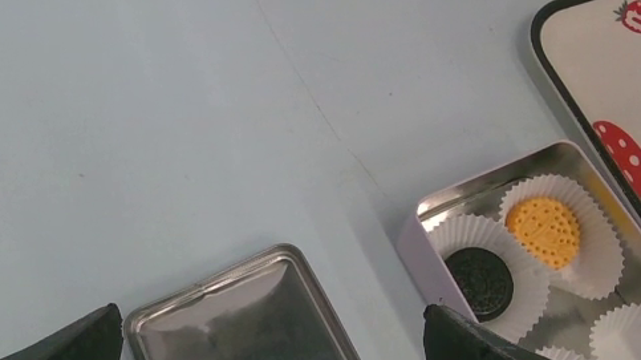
Query: In this photo, would you say the black cookie seen at (479,271) is down or up from the tin lid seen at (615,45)?
Result: down
Query: Along the camera's axes, how far is it from the orange swirl cookie seen at (542,222) to the black cookie seen at (479,271) in each of left/right, up/down and forward/back?
Result: left by 42 millimeters, down by 31 millimeters, back by 5 millimeters
Query: To bring the tin lid to the black cookie seen at (479,271), is the motion to the right or to the left in the image?
Result: left
